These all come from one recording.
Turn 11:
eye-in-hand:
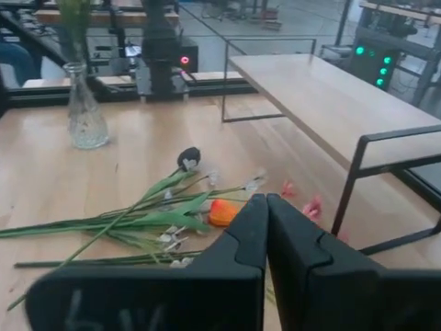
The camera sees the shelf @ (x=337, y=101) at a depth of 43 cm.
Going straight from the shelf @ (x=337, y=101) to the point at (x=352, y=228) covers 19 cm.
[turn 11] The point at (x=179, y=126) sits 66 cm from the camera.
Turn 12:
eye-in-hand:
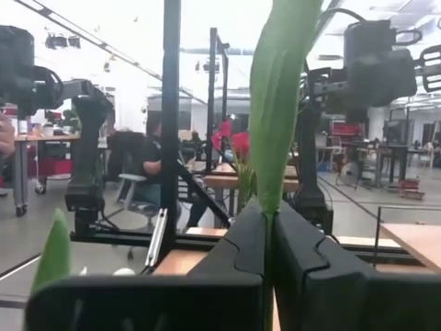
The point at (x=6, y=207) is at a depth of 367 cm.
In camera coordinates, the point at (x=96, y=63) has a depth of 454 cm.
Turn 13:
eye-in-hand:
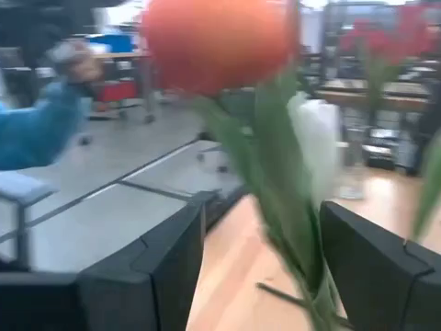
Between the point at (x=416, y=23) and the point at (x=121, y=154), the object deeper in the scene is the point at (x=121, y=154).
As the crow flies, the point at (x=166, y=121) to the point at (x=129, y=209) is 229 cm.
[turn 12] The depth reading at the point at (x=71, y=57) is 452 cm.
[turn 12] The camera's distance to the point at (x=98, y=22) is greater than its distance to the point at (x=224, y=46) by 188 cm.
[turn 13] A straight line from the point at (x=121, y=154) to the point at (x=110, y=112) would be 140 cm long.
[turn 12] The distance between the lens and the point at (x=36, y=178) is 383 cm.
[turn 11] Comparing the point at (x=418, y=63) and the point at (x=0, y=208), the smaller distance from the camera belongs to the point at (x=0, y=208).
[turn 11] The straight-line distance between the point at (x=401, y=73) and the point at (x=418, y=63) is 19 cm.
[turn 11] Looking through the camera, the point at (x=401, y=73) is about 329 cm away.
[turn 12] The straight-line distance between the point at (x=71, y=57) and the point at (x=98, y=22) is 71 cm.
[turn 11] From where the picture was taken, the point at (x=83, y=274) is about 4 cm away.
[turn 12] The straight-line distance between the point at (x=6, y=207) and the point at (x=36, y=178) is 45 cm.
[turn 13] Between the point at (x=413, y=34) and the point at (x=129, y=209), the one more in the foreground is the point at (x=413, y=34).
